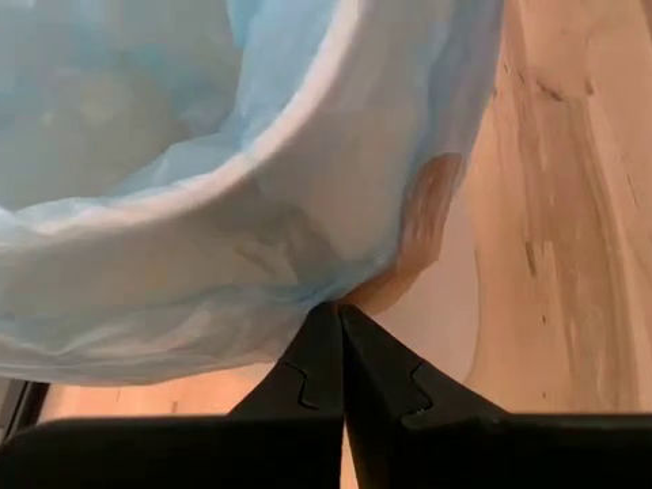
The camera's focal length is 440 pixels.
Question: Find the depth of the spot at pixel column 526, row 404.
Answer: 11.2 in.

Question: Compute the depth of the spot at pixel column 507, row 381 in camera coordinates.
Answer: 11.6 in.

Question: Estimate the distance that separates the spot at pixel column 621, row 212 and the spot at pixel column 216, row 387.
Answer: 13.4 in.

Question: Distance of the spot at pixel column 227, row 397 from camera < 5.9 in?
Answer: No.

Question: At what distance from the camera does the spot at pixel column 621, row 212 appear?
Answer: 12.4 in.

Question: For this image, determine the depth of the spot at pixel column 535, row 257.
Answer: 12.8 in.

